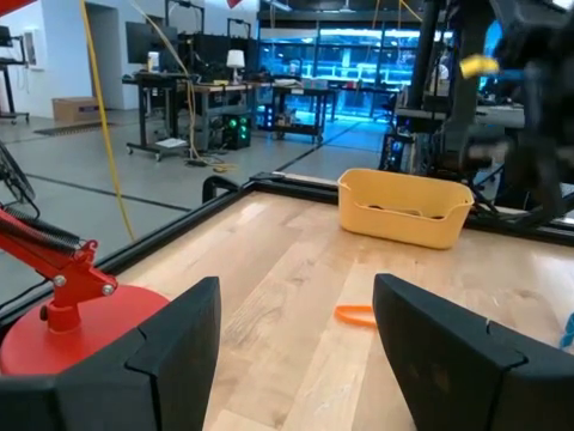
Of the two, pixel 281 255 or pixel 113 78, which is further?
pixel 113 78

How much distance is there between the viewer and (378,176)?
2.350 feet

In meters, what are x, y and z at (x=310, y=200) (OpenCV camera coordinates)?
(0.045, -0.030, 0.787)

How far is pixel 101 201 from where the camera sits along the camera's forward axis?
3.019 meters

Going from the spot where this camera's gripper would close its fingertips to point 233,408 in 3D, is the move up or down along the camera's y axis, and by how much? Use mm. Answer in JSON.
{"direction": "down", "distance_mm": 126}

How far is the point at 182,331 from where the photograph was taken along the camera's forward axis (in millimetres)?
71

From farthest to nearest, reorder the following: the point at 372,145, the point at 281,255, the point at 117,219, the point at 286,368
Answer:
the point at 372,145
the point at 117,219
the point at 281,255
the point at 286,368

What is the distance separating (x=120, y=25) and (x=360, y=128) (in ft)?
11.047

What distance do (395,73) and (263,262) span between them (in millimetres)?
4835

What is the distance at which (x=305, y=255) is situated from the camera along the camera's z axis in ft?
1.807

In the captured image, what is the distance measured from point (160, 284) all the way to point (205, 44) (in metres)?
4.333

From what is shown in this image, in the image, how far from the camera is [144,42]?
422.8 centimetres

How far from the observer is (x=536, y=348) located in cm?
6.6

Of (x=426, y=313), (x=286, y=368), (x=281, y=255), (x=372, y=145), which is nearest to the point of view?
(x=426, y=313)

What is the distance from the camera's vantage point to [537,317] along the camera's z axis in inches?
17.69

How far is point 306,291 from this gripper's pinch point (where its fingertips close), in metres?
0.357

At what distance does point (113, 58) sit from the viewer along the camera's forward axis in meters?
4.953

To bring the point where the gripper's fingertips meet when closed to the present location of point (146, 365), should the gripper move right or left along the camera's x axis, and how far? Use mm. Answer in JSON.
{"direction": "left", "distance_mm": 24}

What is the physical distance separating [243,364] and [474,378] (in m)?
0.295

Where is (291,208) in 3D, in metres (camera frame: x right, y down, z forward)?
(0.006, -0.012, 0.730)

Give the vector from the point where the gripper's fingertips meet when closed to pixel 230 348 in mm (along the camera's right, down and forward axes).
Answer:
(-55, 102, 241)

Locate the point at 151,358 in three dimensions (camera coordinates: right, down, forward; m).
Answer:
(-0.022, 0.023, 0.060)

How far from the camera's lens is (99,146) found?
15.874ft

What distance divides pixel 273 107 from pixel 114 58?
7.252ft

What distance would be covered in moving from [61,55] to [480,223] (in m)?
6.003

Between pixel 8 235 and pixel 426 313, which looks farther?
pixel 8 235

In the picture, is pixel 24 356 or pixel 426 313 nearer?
pixel 426 313
